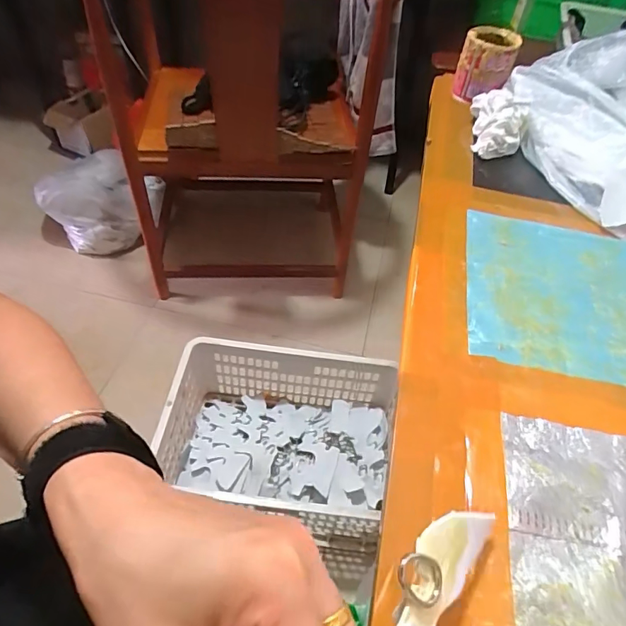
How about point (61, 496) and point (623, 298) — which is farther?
point (623, 298)

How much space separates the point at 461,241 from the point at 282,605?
0.325m

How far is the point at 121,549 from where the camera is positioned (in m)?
0.166

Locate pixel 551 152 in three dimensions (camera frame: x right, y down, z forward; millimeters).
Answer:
(251, -169, 482)

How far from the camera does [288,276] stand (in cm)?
126.7

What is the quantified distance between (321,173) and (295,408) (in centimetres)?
53.1

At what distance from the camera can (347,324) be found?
126.0 cm

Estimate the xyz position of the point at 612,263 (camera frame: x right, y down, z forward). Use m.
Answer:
(0.262, -0.044, 0.400)

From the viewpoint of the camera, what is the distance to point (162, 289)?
4.066ft

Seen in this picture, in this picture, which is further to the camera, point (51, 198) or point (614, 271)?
point (51, 198)

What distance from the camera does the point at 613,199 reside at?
0.431 m

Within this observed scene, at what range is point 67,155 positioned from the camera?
1656 mm

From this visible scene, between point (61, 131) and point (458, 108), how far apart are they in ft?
4.890

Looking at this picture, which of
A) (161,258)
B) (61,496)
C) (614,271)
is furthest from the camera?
(161,258)

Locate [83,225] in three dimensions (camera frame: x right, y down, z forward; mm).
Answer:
(-639, -243, 1275)

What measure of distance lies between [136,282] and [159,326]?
0.570ft

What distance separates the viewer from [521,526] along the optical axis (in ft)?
0.825

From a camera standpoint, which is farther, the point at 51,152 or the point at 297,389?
the point at 51,152

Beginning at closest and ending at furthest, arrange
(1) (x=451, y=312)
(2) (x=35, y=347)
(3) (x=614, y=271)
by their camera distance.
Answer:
1. (2) (x=35, y=347)
2. (1) (x=451, y=312)
3. (3) (x=614, y=271)

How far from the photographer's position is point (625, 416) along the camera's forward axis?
299 mm

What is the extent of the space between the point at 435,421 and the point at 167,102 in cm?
104.2

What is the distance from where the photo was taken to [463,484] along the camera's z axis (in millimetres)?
263

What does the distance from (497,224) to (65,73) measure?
188.9 centimetres
